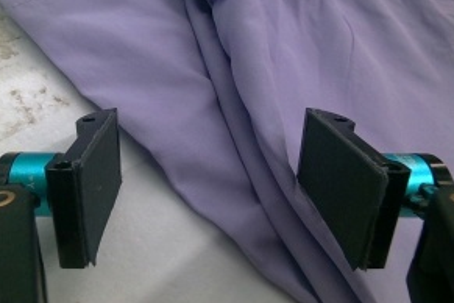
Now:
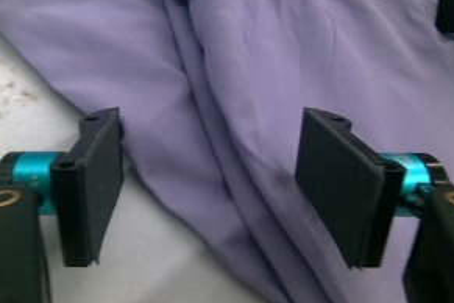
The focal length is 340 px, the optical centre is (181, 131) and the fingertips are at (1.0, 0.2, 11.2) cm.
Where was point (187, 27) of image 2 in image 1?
[212, 34]
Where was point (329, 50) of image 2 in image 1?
[348, 56]
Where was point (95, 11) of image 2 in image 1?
[122, 19]
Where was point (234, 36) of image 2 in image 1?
[262, 45]
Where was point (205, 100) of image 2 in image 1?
[231, 107]
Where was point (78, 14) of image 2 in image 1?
[105, 22]
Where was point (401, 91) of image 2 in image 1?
[417, 95]
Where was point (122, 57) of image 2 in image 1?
[149, 63]
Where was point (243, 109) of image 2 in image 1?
[271, 116]
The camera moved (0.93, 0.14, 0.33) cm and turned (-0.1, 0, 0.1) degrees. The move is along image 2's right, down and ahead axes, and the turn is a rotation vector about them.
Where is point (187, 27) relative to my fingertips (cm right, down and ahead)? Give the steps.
In image 1: (212, 34)
Lens distortion: small
With the camera's turn undone = (212, 34) rotated by (0.1, 0, -0.1) degrees = (212, 33)
Shift in x = 212 - 187 = 25 px
Pixels from centre = 212 - 181 = 31 px
Depth = (focal length × move right - pixels from centre × move ahead) / shift = (340 × 0.93 - 31 × 0.33) / 25 = (316.2 - 10.23) / 25 = 305.97 / 25 = 12.2 cm
Right of the camera = (x - centre x) × depth / focal length = (187 - 181) × 12.2 / 340 = 0.2 cm
Down from the camera = (y - centre y) × depth / focal length = (27 - 131) × 12.2 / 340 = -3.7 cm
Offset = (right, down, depth) - fingertips = (0.2, -3.7, 12.2) - (1.0, 0.2, 11.2) = (-0.8, -3.9, 1.0) cm
Is that point where the fingertips would close? no
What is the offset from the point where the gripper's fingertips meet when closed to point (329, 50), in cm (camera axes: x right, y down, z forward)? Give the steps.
In image 1: (348, 56)
Lens distortion: small
With the camera's turn undone = (348, 56) rotated by (0.1, 0, -0.1) degrees = (348, 55)
Shift in x = 348 - 329 = 19 px
Pixels from centre = 348 - 181 = 167 px
Depth = (focal length × move right - pixels from centre × move ahead) / shift = (340 × 0.93 - 167 × 0.33) / 19 = (316.2 - 55.11) / 19 = 261.09 / 19 = 13.7 cm
Right of the camera = (x - centre x) × depth / focal length = (329 - 181) × 13.7 / 340 = 6.0 cm
Down from the camera = (y - centre y) × depth / focal length = (50 - 131) × 13.7 / 340 = -3.3 cm
Offset = (right, down, depth) - fingertips = (6.0, -3.3, 13.7) - (1.0, 0.2, 11.2) = (5.0, -3.5, 2.5) cm
Is that point where the fingertips would close? no
